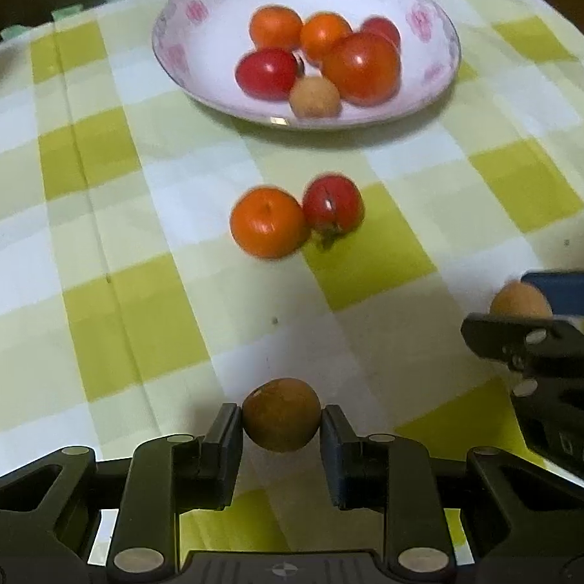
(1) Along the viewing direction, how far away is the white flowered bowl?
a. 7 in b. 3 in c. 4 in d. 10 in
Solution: d.
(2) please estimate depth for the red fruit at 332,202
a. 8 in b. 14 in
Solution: a.
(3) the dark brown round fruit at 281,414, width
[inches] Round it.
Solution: 1 in
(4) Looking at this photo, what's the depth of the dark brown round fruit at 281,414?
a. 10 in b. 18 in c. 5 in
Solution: c.
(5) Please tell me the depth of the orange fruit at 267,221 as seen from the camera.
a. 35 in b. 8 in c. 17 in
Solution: b.
